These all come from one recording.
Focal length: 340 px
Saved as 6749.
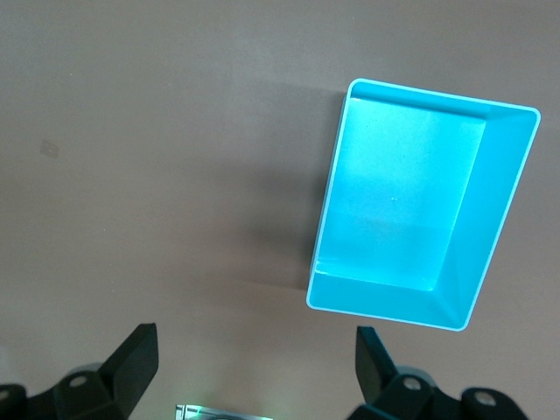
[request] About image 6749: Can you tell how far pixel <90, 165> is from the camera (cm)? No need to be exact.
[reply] About 55 centimetres.
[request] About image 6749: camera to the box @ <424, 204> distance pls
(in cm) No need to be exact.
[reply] About 55 centimetres.
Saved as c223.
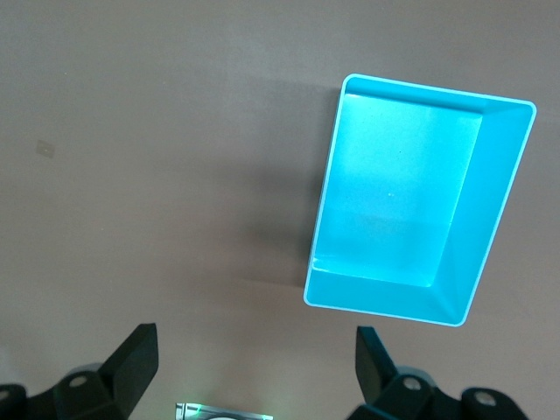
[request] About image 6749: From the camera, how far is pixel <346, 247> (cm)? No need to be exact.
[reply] About 57 centimetres.
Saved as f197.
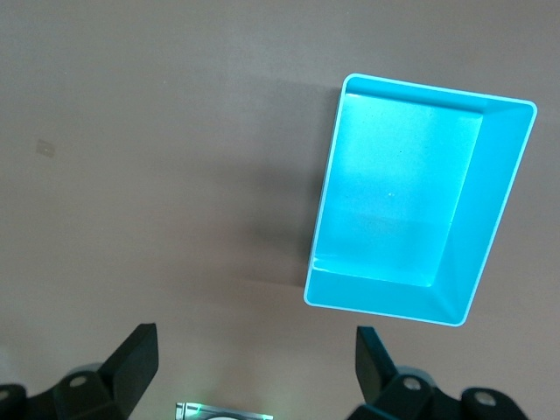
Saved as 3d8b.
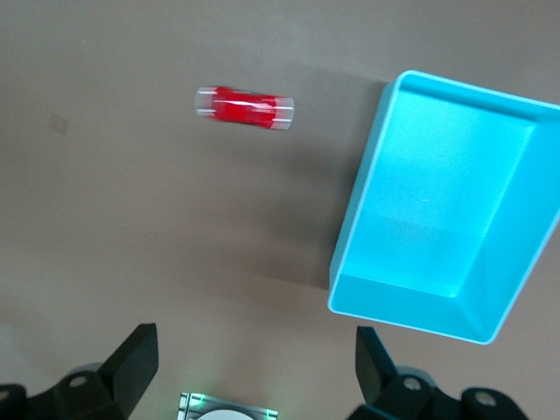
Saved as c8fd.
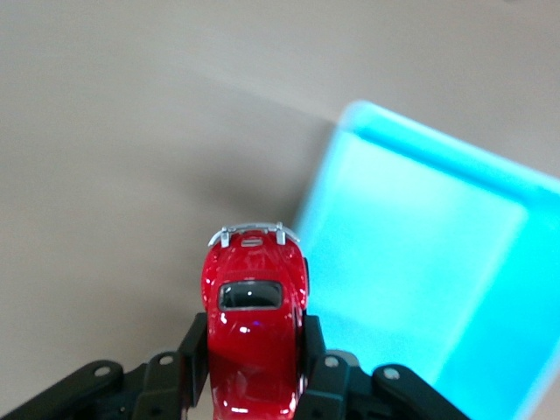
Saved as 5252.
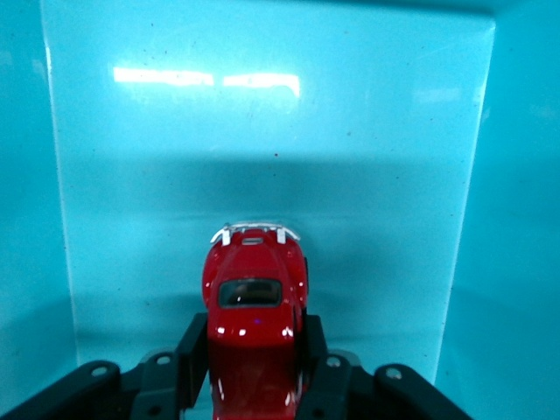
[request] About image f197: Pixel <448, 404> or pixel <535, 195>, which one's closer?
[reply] Pixel <448, 404>.
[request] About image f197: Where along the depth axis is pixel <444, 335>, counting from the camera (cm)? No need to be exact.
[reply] About 61 centimetres.
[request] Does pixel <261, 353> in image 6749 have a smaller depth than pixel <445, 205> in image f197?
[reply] No.
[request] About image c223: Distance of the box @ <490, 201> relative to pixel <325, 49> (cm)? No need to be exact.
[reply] About 32 centimetres.
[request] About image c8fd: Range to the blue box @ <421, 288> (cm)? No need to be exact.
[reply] About 37 centimetres.
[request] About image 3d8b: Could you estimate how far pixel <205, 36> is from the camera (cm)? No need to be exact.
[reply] About 45 centimetres.
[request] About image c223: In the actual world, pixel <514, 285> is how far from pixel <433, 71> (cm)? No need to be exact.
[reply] About 39 centimetres.
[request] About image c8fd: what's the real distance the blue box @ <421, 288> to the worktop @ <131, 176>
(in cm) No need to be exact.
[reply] About 32 centimetres.
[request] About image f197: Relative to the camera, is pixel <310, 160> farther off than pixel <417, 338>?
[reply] No.
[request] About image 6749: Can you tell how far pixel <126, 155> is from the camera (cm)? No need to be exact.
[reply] About 54 centimetres.
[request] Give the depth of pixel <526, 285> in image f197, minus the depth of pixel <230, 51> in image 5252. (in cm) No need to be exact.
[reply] 42 centimetres.
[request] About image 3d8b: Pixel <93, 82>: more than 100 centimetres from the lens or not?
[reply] No.
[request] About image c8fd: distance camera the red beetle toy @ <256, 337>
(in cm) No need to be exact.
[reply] About 13 centimetres.
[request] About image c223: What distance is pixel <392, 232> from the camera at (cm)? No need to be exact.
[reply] About 56 centimetres.
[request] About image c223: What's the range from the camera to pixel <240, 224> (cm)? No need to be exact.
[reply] About 57 centimetres.
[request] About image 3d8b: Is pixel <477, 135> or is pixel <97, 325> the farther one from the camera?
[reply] Pixel <97, 325>.
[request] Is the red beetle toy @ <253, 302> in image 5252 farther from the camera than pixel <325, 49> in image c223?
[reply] No.
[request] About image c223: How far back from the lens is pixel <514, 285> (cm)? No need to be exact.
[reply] About 58 centimetres.
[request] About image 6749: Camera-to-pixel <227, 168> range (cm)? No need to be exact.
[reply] About 54 centimetres.
